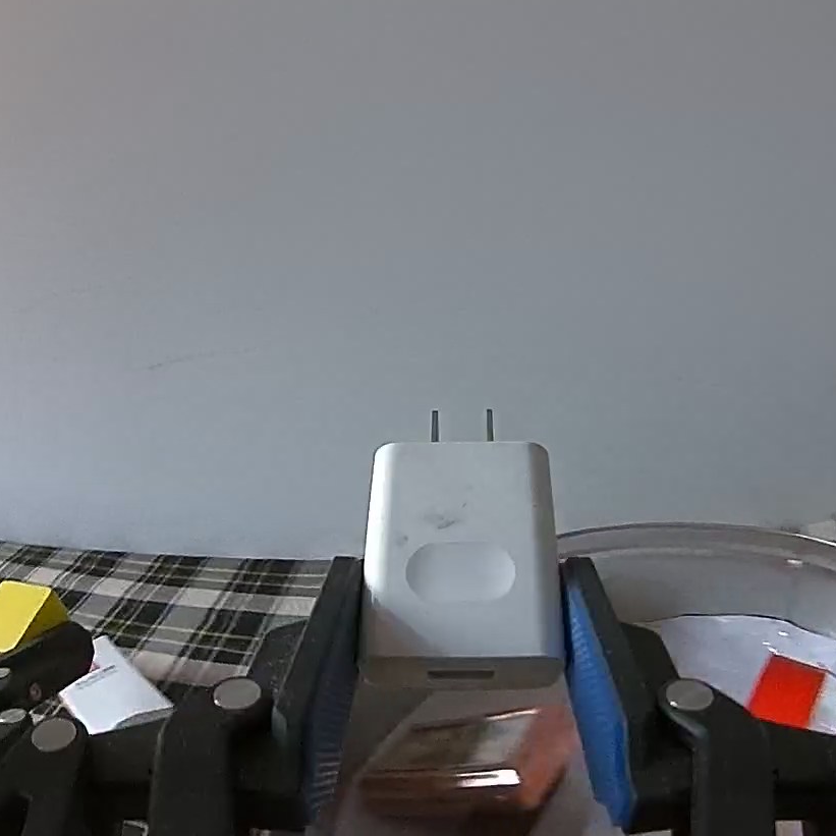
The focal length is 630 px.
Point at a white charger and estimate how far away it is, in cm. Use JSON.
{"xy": [463, 601], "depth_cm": 10.6}
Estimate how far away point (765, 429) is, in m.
0.373
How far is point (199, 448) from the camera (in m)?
0.395
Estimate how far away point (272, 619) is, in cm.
34.2
